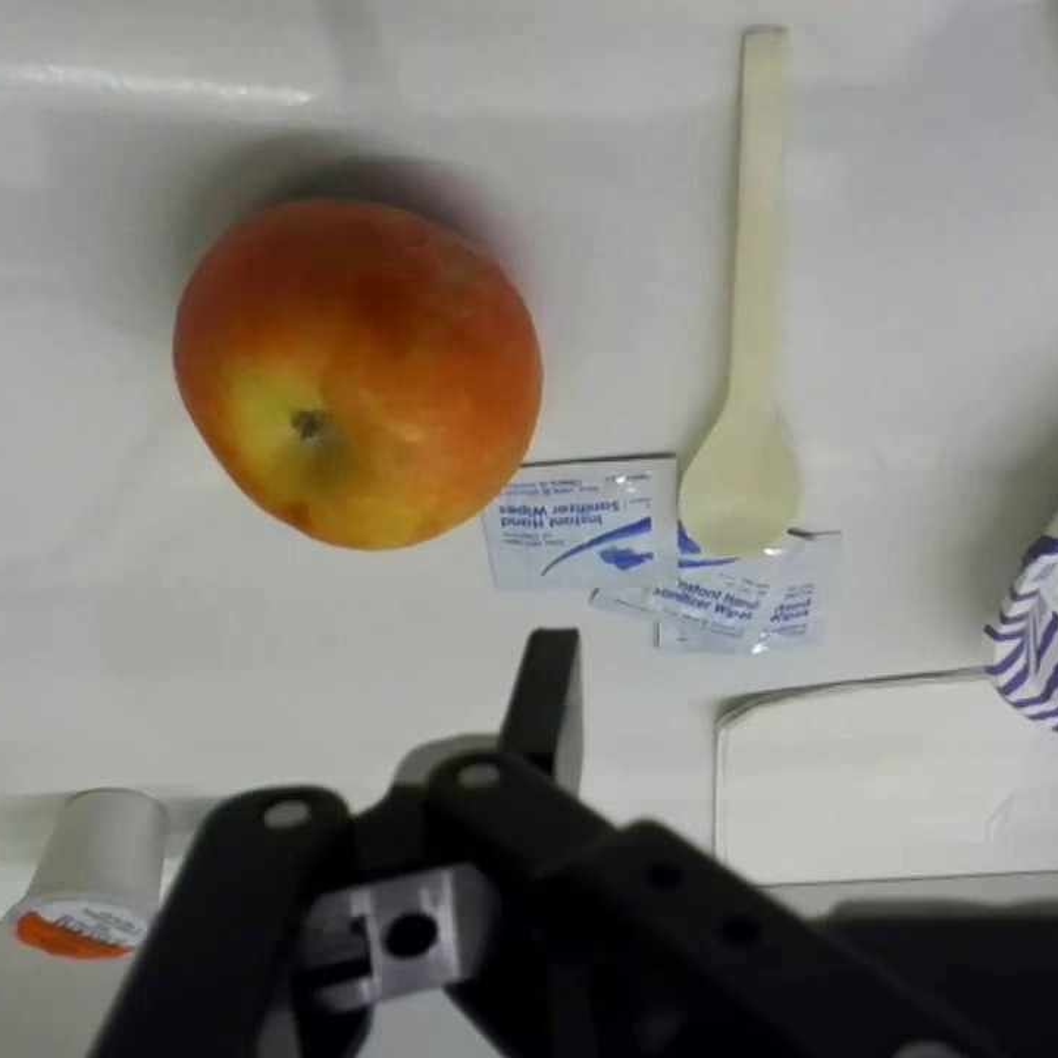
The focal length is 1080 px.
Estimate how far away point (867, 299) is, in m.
0.274
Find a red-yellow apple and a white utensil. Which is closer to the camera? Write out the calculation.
Red-yellow apple: pixel (353, 328), depth ~ 20.7 cm
White utensil: pixel (739, 497), depth ~ 31.3 cm
Comparison: 20.7 < 31.3
Closer: red-yellow apple
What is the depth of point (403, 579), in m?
0.327
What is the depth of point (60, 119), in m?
0.223
